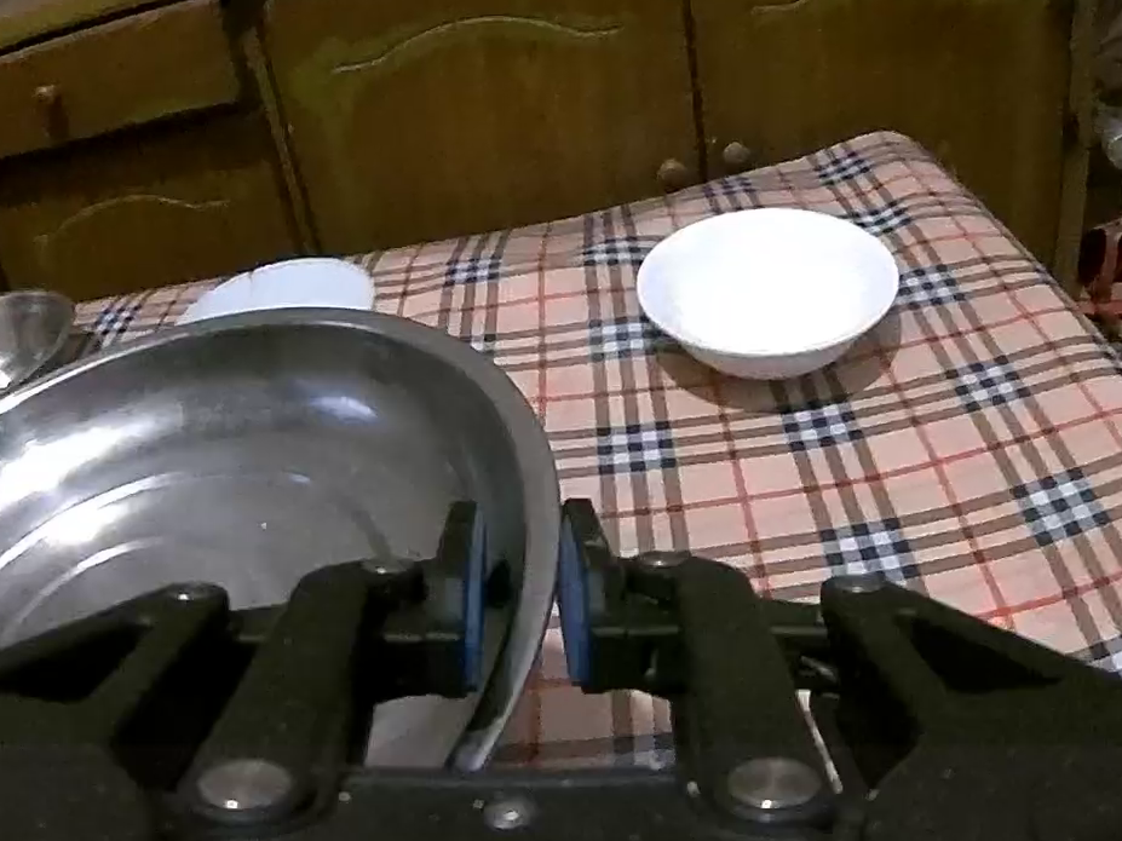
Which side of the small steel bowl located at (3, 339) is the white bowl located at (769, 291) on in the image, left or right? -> Right
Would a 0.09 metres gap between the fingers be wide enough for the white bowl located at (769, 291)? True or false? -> False
